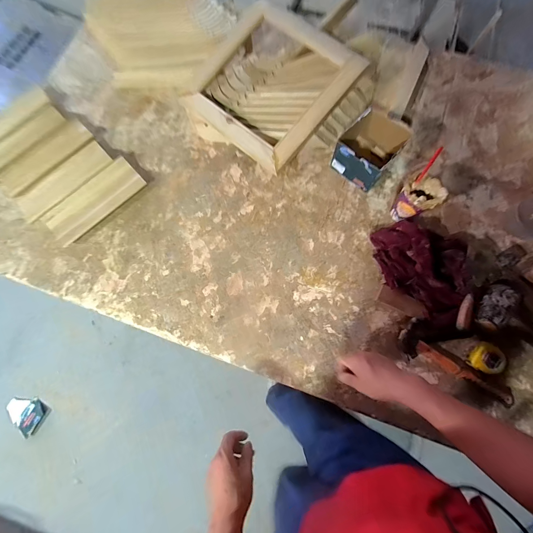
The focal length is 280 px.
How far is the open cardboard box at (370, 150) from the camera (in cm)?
75.2
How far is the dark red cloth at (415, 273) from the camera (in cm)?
70.3
